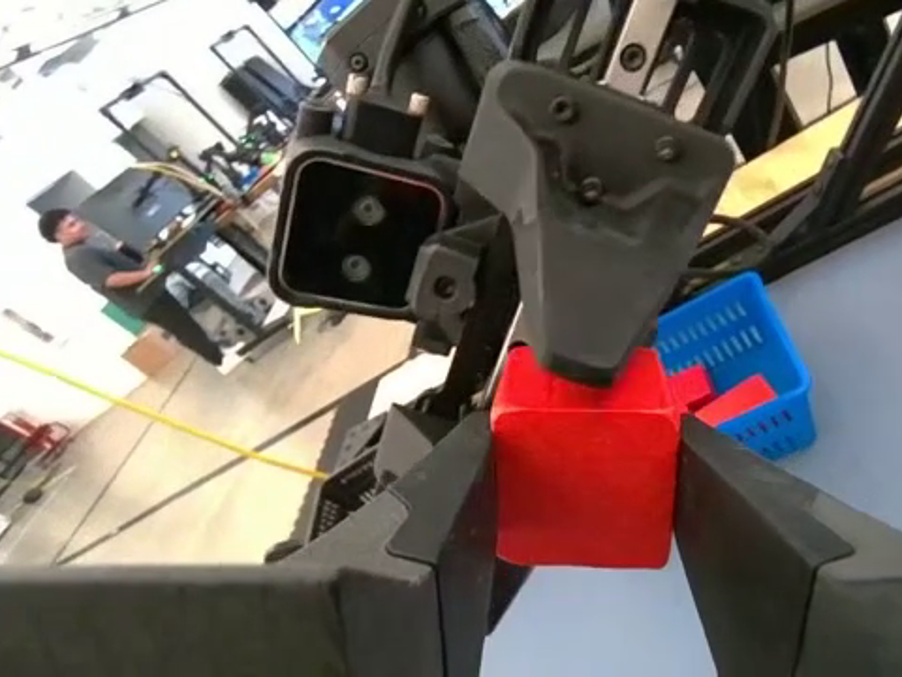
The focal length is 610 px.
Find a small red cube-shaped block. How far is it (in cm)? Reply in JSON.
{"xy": [587, 440], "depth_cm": 9.5}
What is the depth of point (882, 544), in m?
0.06
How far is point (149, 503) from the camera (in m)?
3.71
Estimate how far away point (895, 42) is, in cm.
36.6
